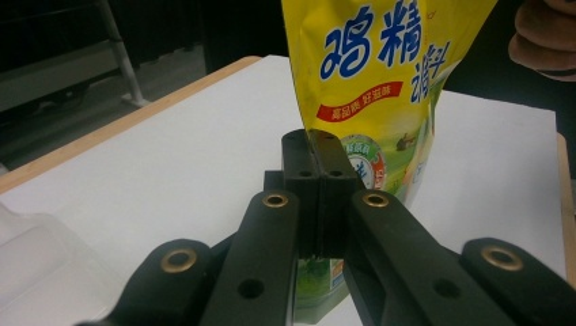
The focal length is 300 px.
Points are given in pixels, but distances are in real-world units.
<question>How far from the spot at 353,15 is the spot at 151,232?</question>
<answer>approx 26.2 centimetres</answer>
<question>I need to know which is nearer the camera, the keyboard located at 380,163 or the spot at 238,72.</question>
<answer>I don't see the keyboard anywhere in the frame.</answer>
